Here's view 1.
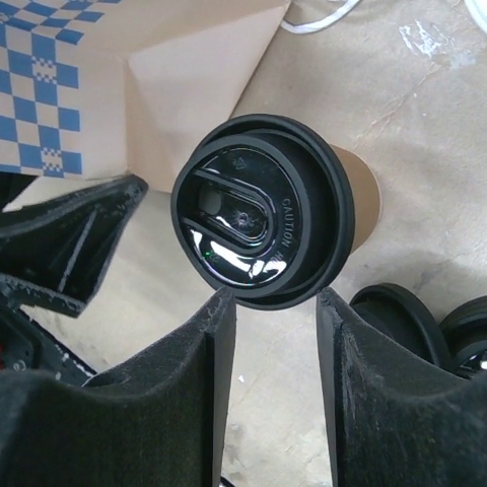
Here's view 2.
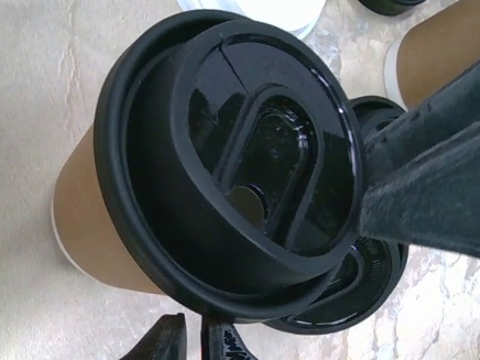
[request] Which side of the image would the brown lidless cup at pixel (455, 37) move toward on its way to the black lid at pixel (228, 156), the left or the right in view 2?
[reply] left
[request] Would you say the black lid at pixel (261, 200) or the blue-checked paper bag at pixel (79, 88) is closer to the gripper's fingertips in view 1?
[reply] the black lid
